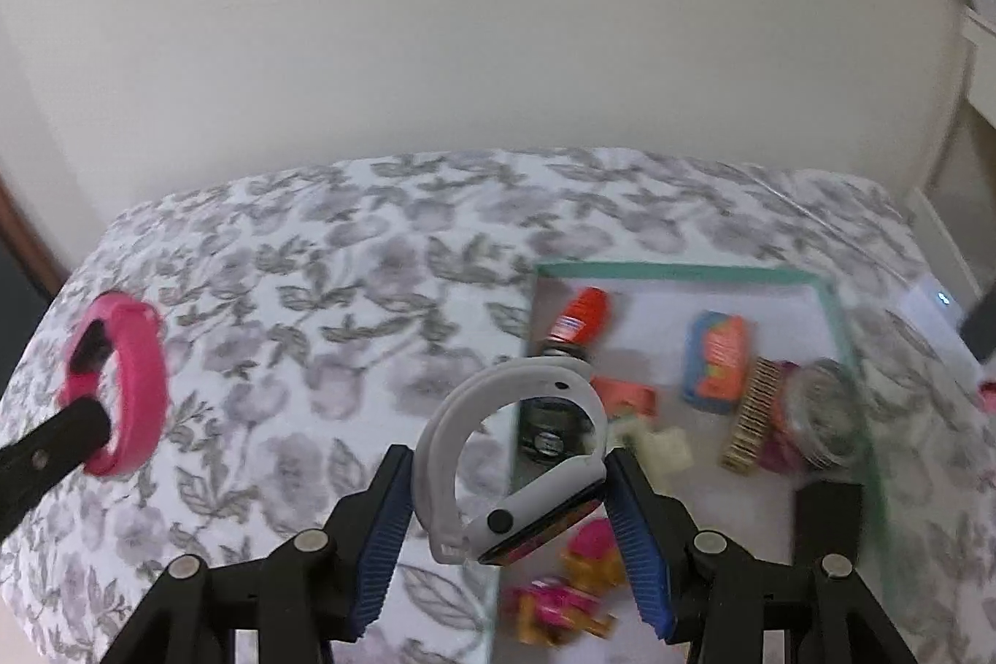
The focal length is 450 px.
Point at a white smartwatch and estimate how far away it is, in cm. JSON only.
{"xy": [568, 493], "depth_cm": 10.5}
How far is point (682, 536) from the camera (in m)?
0.08
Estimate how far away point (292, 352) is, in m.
0.35
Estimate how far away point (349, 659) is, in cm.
20.3
